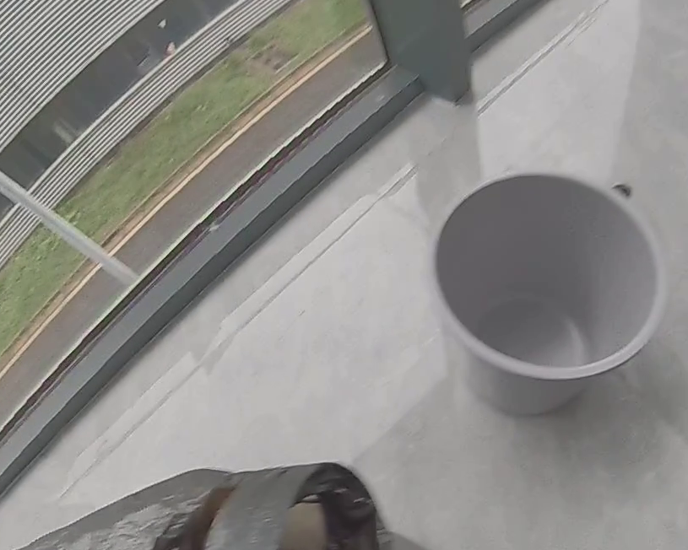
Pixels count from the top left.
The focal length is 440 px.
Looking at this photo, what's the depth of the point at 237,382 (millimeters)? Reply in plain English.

The camera depth at the point at 237,382 is 633 mm.

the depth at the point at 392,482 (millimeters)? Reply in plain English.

The camera is separated from the point at 392,482 by 535 mm.

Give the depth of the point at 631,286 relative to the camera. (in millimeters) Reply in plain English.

The picture puts the point at 631,286 at a depth of 415 mm.

